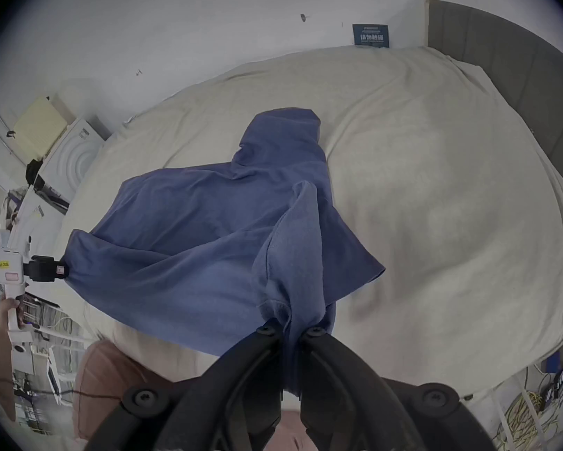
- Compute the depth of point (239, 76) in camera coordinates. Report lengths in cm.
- 63.6 centimeters
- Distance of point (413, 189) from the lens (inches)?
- 9.3 inches
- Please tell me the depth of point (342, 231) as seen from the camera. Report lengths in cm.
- 21.2 centimeters
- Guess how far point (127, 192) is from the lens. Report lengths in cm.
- 42.2 centimeters
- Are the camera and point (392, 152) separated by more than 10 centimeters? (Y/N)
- Y
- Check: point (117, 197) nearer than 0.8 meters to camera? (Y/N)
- Y
